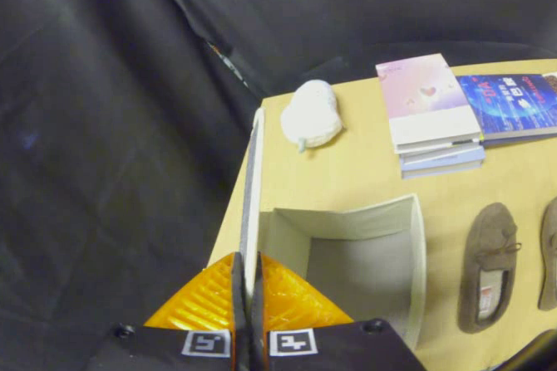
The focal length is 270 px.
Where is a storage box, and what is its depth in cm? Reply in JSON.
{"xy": [355, 251], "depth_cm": 41.1}
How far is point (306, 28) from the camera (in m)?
0.700
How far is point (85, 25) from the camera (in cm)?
45.0
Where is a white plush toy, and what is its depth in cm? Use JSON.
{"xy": [311, 123], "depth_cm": 55.0}
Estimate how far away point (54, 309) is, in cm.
36.4
